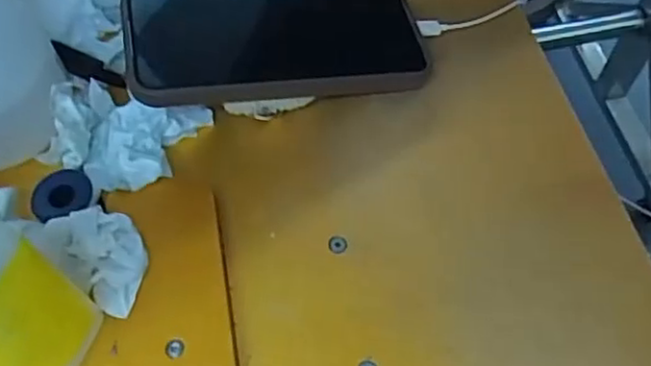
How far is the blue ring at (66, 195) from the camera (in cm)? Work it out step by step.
Opposite edges: (31, 207), (92, 184)
Real span ≈ 3.2 cm
Span in the image = √((92 − 31)² + (207 − 184)²) = 65 px
Focal length ≈ 680 px
Depth = focal length × real span / span in the image = 680 × 3.2 / 65 = 33.5 cm
